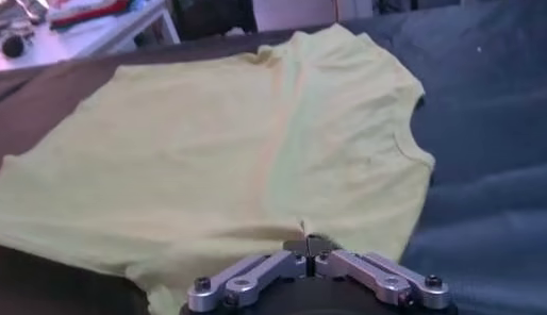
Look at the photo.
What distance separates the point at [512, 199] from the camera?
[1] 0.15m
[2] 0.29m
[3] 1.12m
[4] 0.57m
2
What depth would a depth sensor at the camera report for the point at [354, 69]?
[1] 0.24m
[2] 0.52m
2
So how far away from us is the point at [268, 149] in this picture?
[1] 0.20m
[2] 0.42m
2
